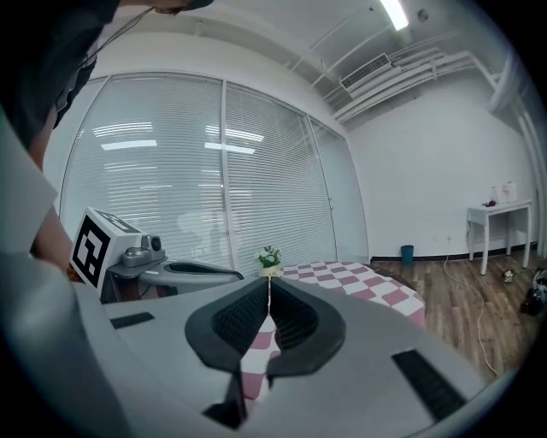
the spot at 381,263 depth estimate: 1745 millimetres
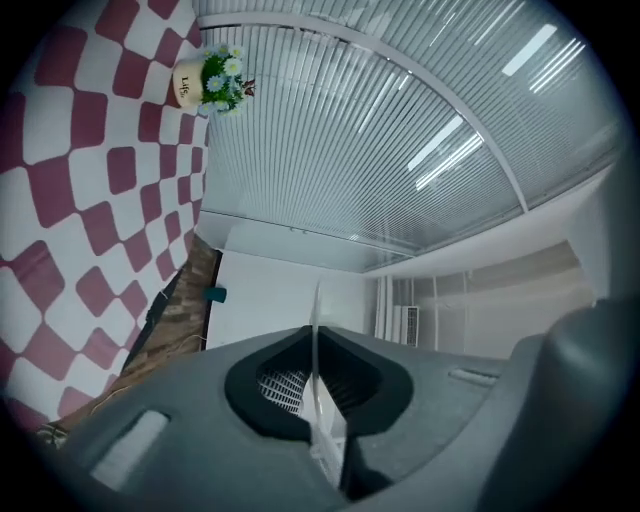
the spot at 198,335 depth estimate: 1658 millimetres
